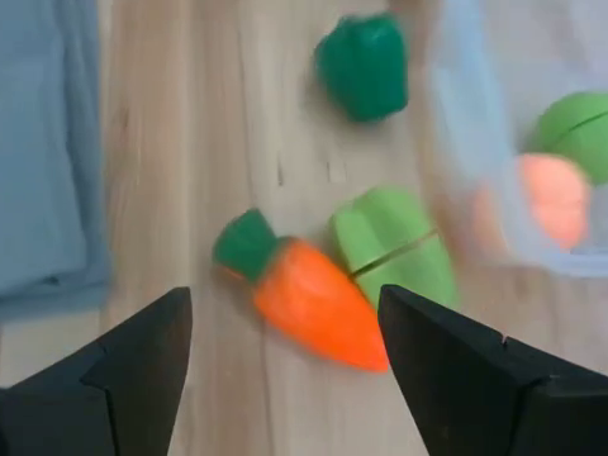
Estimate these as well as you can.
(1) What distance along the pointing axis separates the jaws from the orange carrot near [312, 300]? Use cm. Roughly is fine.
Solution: 6 cm.
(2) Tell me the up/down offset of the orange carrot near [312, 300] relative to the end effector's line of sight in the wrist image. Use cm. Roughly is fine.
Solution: 3 cm down.
